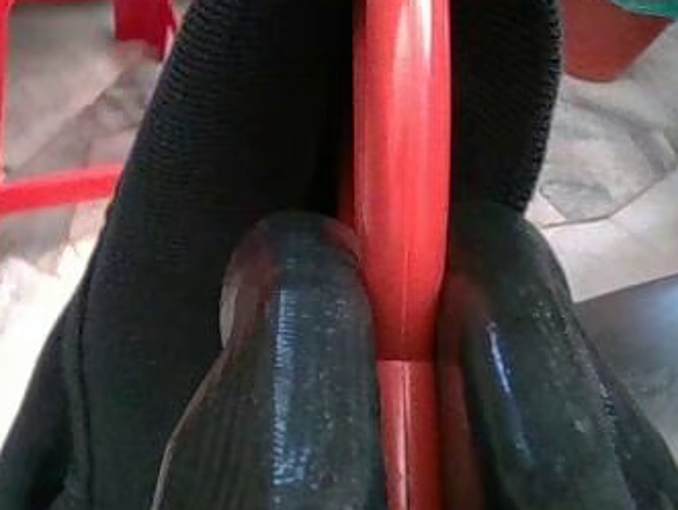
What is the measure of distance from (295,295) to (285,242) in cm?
1.0

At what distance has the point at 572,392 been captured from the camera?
6.4 centimetres

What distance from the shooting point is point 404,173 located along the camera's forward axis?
7.9 cm

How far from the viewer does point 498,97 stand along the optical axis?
0.343ft

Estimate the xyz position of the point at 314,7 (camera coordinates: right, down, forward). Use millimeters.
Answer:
(-3, -30, 100)

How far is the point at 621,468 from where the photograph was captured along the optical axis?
60mm

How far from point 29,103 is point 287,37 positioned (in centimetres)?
101.5

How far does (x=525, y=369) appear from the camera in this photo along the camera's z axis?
65 millimetres

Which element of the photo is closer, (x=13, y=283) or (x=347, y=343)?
(x=347, y=343)

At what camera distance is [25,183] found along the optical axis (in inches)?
32.17

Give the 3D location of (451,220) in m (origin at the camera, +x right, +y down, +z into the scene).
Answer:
(0.012, -0.004, 0.087)

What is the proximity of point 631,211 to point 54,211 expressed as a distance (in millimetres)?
795

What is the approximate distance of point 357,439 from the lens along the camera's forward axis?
0.062 m

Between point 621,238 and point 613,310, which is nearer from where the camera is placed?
point 613,310

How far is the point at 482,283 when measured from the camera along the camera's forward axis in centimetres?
7.5

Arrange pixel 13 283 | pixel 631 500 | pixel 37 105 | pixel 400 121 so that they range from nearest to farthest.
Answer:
pixel 631 500 → pixel 400 121 → pixel 13 283 → pixel 37 105

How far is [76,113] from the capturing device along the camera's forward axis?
104.3 centimetres

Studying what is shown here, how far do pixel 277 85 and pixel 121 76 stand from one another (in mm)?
1060

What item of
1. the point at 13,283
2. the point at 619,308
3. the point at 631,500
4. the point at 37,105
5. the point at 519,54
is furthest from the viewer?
the point at 37,105

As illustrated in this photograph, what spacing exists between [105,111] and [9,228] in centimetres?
22.2

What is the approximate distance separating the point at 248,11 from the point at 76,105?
102.0cm

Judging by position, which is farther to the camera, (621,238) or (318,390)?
(621,238)

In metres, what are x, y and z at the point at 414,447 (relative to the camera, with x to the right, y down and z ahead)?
(0.007, 0.017, 0.073)
